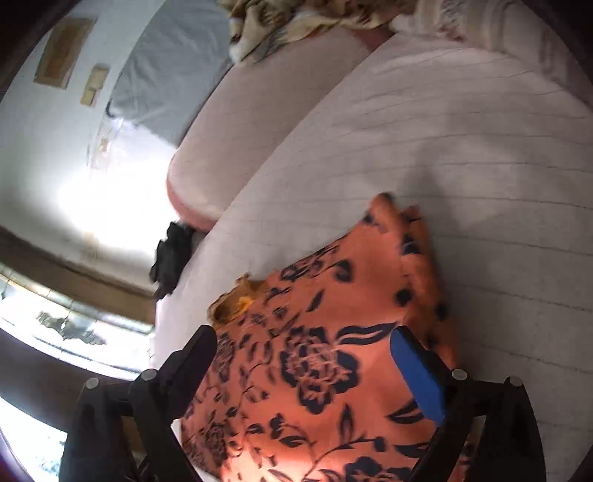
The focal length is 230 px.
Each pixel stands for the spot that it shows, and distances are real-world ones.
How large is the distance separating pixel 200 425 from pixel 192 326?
25.3 cm

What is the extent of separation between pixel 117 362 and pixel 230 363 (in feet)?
3.808

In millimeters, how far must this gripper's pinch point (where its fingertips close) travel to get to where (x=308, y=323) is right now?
60

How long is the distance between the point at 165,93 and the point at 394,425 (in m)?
0.812

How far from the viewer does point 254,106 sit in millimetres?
421

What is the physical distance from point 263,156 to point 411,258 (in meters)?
0.476

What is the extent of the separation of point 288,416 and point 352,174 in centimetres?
25.3

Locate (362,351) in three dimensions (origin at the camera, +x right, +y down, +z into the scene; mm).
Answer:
(41, 60, 140)

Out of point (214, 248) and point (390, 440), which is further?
point (214, 248)

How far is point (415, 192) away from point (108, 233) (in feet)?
4.463

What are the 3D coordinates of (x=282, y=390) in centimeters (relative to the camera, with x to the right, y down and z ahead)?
(-1.5, 11.5, 18.0)

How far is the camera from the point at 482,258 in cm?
11.3

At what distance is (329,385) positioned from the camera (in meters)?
0.150

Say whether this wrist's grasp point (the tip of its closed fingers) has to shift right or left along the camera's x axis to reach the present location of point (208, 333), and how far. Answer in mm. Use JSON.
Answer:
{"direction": "left", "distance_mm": 45}

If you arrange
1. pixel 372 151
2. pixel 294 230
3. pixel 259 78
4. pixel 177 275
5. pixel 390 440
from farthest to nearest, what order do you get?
1. pixel 177 275
2. pixel 259 78
3. pixel 294 230
4. pixel 372 151
5. pixel 390 440

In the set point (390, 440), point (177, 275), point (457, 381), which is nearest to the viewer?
point (457, 381)

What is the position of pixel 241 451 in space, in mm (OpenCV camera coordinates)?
(-63, 204, 174)

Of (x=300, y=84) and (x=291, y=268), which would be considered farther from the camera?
(x=300, y=84)

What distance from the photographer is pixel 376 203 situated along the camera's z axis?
15.6 centimetres

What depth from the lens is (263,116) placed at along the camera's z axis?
43.7 cm

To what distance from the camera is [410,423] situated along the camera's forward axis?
93 mm

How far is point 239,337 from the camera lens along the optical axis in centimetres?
26.3

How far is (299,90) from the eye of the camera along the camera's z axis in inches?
15.52

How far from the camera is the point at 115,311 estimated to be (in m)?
0.988

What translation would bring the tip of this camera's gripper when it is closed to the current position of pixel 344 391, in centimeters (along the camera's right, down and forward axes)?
(3.0, 5.5, 0.9)

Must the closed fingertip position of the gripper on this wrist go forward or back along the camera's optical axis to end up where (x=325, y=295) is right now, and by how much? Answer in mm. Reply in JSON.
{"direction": "forward", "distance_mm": 56}

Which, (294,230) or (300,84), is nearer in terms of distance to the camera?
(294,230)
